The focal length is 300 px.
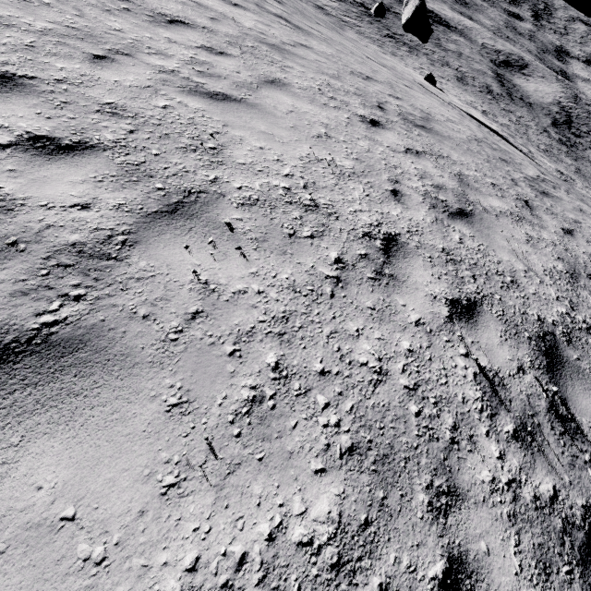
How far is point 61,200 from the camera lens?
7.11ft

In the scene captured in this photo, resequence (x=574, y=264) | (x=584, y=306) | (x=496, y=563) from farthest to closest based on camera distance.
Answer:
(x=574, y=264) > (x=584, y=306) > (x=496, y=563)

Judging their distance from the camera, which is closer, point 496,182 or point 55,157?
point 55,157

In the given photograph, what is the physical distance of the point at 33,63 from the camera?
3.02m

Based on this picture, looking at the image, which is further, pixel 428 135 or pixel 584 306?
pixel 428 135

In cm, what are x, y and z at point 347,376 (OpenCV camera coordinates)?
(37, 58, 212)

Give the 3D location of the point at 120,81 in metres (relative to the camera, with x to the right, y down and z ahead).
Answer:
(-2.01, -2.46, 3.40)

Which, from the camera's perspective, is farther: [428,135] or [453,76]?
[453,76]

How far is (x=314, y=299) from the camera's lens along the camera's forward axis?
95.9 inches

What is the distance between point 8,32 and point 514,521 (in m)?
6.41

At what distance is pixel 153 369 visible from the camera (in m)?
1.67

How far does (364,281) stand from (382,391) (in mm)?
1068

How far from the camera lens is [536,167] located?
46.8 feet

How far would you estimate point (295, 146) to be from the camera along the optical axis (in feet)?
13.0

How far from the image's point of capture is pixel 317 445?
1758mm

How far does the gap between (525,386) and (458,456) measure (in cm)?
129

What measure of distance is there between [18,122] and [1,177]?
29.1 inches

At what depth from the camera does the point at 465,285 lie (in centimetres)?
346

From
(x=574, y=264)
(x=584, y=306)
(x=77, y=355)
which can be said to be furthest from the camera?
(x=574, y=264)

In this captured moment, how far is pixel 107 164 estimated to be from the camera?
254 cm

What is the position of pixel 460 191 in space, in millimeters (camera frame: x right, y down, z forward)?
(3083, -1943, 5527)

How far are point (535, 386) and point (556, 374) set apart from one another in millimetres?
491

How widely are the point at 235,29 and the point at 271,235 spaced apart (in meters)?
6.58
